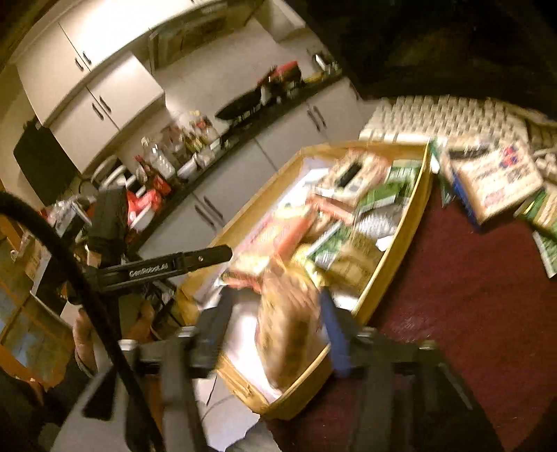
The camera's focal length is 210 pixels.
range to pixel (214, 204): 92.0 centimetres
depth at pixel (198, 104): 110.9 centimetres
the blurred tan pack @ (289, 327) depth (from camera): 10.0 centimetres
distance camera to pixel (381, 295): 13.9 centimetres
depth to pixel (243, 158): 92.0 centimetres
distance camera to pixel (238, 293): 24.6 centimetres
